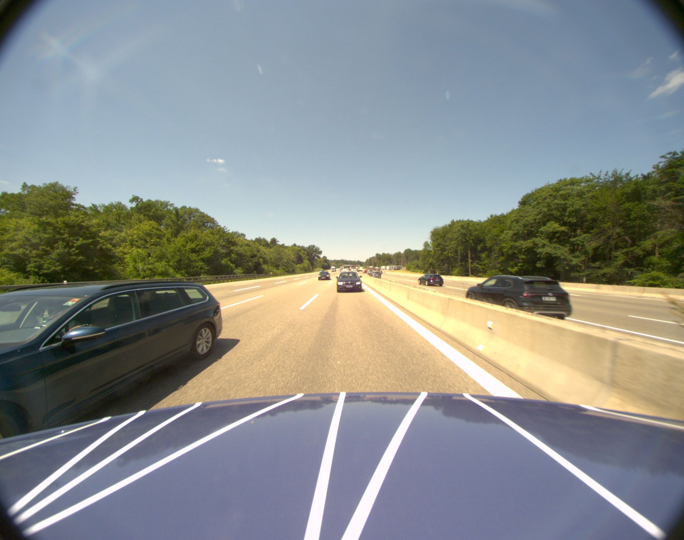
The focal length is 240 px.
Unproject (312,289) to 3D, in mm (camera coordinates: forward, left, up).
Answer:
(21195, 2729, -1451)

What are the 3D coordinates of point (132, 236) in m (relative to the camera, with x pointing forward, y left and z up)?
(45.14, 39.65, 6.83)

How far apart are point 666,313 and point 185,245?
5149 centimetres

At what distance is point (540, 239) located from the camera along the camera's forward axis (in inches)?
1930

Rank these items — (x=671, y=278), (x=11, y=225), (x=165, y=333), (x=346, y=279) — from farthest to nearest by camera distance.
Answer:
(x=11, y=225)
(x=671, y=278)
(x=346, y=279)
(x=165, y=333)

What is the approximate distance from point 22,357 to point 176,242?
4983 cm

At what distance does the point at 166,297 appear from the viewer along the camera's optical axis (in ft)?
12.4

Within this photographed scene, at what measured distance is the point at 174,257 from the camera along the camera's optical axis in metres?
36.2

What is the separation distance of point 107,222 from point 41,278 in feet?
109

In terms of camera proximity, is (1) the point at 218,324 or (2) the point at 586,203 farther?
(2) the point at 586,203

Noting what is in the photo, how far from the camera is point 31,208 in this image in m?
55.3

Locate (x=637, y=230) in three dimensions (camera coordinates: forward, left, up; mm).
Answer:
(39975, -49007, 6967)

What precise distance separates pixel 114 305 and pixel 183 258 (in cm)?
4196

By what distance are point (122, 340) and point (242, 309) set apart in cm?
833

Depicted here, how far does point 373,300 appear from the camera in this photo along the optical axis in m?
12.6

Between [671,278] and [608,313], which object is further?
[671,278]

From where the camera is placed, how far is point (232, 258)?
54.8m

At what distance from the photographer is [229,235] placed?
57203 millimetres

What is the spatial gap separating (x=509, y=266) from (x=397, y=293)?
7031 cm

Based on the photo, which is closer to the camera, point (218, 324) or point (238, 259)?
point (218, 324)

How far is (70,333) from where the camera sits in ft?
7.93

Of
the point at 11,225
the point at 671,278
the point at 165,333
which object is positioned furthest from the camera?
the point at 11,225

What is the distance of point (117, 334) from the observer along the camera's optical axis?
10.4 feet
